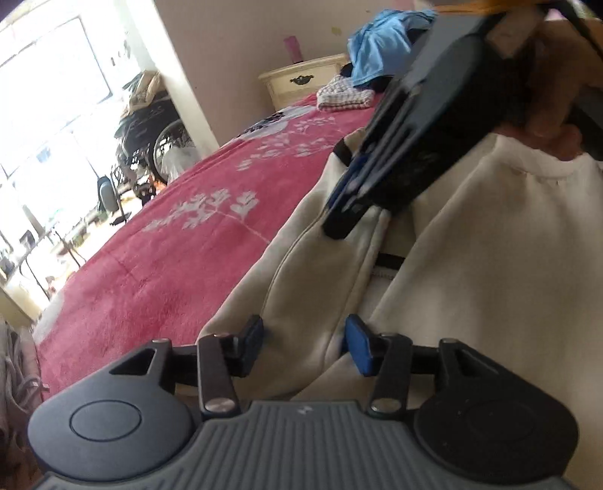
<question>Please give distance of point (464, 311) from the cream nightstand seen at (302, 80).
a: 56.8 inches
b: 85.0 inches</question>
<answer>a</answer>
<question>Please give distance of point (508, 179) from the checked cloth seen at (344, 97).
a: 10.4 inches
b: 16.7 inches</question>
<answer>b</answer>
<question>Please give distance of the blue cloth seen at (381, 41) from the cream garment seen at (489, 264).
a: 23.4 inches
b: 50.4 inches</question>
<answer>a</answer>
<question>Please give distance of point (152, 309) from the pink blanket seen at (169, 245).
a: 1.8 inches
b: 3.7 inches</question>
<answer>b</answer>
<question>Please give distance of point (397, 277) from point (115, 196).
a: 84.4 inches
b: 41.1 inches</question>
<answer>a</answer>
<question>Please give distance of point (443, 247) from point (125, 65).
a: 77.8 inches
b: 116.0 inches</question>
<answer>b</answer>
<question>In this picture, how far from the camera is point (464, 311)?
a: 5.1 inches
b: 0.5 inches
c: 2.3 inches
d: 1.1 inches</question>
<answer>a</answer>
<question>Give the depth of the cream nightstand seen at (302, 80) relative to the camera.
a: 29.2 inches
b: 17.6 inches
c: 48.6 inches
d: 80.7 inches</question>
<answer>c</answer>
